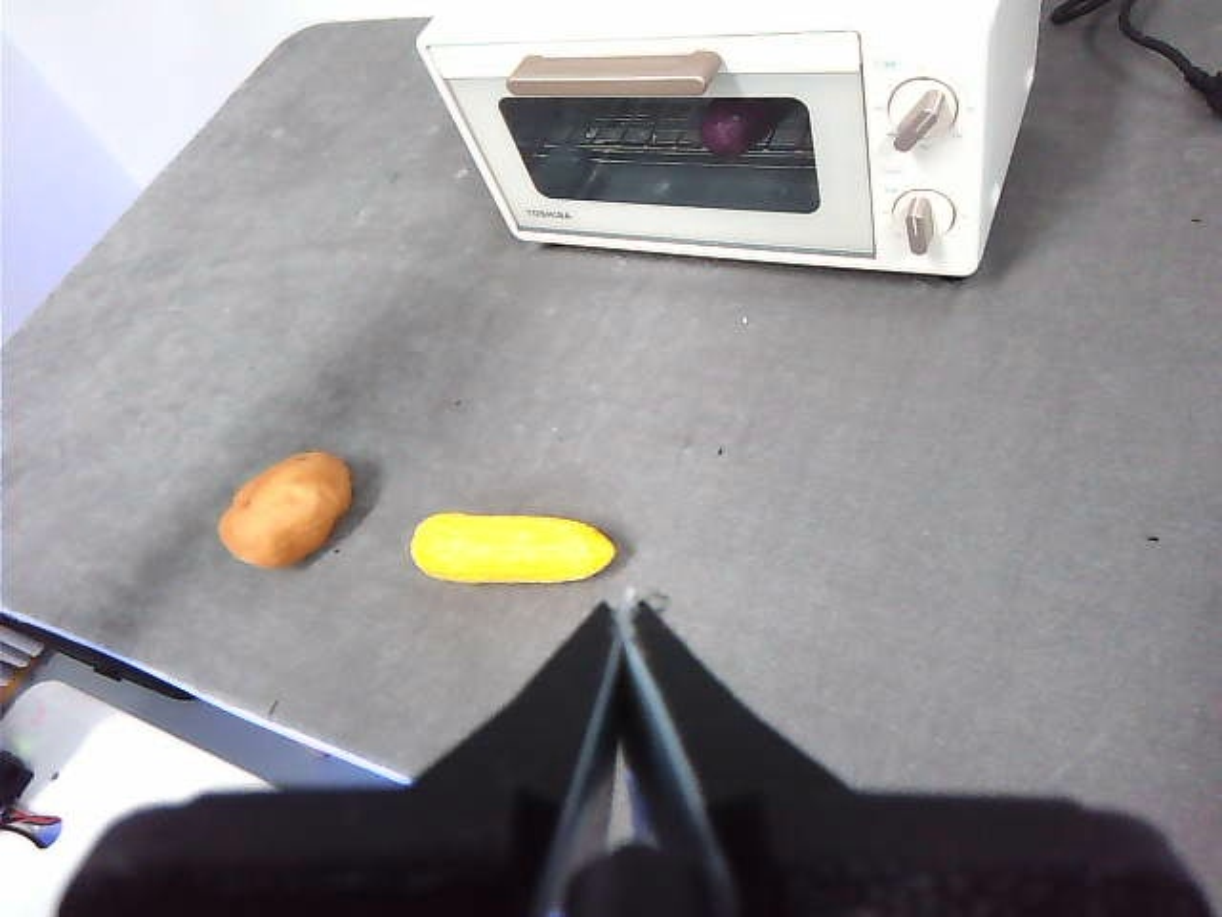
- Grasp planning: width of the rounded orange-brown vegetable at (281, 514)?
[a] 7 centimetres
[b] 12 centimetres
[c] 20 centimetres
- [a] 7 centimetres
- Camera distance of the rounded orange-brown vegetable at (281, 514)?
[a] 58 centimetres
[b] 125 centimetres
[c] 268 centimetres
- [a] 58 centimetres
